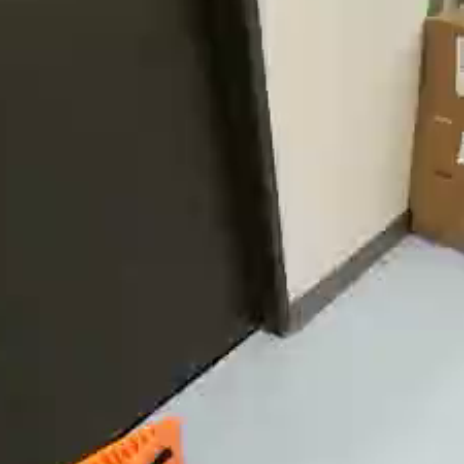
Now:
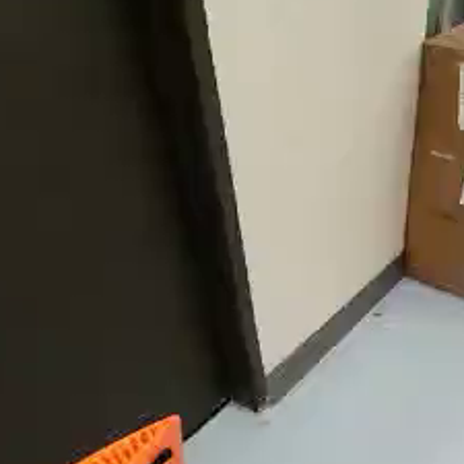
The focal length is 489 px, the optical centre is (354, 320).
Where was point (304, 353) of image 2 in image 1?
[322, 290]
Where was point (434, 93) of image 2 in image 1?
[434, 64]
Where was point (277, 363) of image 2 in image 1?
[299, 298]
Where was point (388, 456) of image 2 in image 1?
[395, 367]
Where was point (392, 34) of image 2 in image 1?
[399, 10]
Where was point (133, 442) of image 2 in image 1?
on the gripper
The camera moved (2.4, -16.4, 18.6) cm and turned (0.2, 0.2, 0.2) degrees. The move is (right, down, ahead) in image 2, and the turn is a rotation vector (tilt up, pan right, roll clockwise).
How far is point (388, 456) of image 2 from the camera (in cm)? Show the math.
Same point in image 1: (395, 367)
Lens distortion: small
With the camera's turn undone = (395, 367) rotated by (-0.2, -0.2, -0.2) degrees = (393, 369)
Shift in y = 369 - 456 = -87 px
Pixels from centre = 369 - 320 = 49 px
Depth = (focal length * move down - pixels from centre * move ahead) / shift = (489 * (-16.4) - 49 * 18.6) / (-87) = (-8019.6 - 911.4) / (-87) = -8931 / (-87) = 102.7 cm
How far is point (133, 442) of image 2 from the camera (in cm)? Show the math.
Same point in image 1: it moves with the camera, so can't triangulate
Estimated depth ~ 15.6 cm
